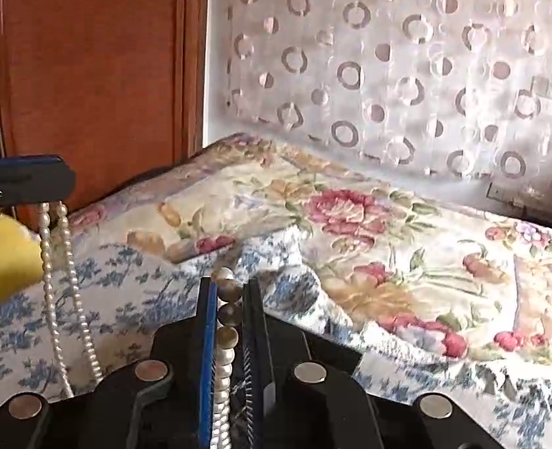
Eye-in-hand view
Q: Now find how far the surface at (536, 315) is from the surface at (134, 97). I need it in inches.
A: Just about 52.5 in.
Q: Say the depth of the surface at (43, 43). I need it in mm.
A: Approximately 807 mm.
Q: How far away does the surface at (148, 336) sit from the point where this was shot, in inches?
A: Approximately 15.7 in.
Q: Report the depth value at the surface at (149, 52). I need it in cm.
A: Close to 118.0 cm.
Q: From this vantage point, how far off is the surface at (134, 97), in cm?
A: About 118.5 cm from the camera.
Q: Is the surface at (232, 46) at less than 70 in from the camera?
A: Nope.
